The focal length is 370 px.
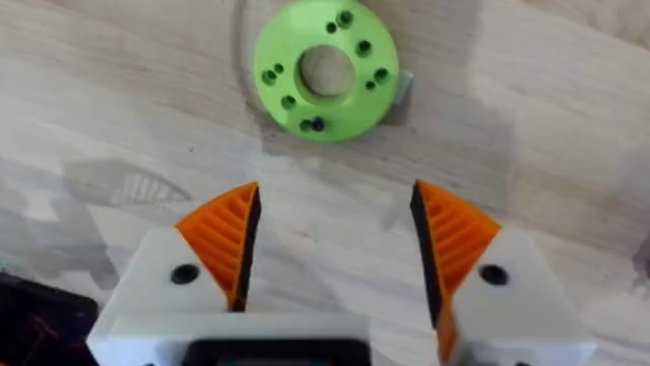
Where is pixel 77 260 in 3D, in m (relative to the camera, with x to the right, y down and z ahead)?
(-0.243, 0.080, 0.358)

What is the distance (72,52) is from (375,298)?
12.18 inches

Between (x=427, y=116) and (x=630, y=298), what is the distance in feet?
0.826

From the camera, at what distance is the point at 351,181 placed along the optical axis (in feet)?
0.935

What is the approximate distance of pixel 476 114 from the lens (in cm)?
25.1

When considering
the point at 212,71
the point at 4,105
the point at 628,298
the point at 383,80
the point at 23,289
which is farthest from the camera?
the point at 23,289

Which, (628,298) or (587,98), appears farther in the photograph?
(628,298)

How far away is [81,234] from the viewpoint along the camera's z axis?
0.340 meters

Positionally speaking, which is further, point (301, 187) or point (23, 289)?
point (23, 289)

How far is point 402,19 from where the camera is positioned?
8.86 inches

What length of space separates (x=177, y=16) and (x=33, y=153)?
175 millimetres

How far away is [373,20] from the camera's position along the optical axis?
20.8cm

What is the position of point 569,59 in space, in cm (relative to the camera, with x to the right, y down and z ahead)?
(14.8, -7.3, 22.9)

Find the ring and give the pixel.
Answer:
[325,69]

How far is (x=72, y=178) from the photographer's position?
12.10 inches

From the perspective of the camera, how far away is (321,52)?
0.773 feet

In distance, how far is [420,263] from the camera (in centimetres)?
32.1

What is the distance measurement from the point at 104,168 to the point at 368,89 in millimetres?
222
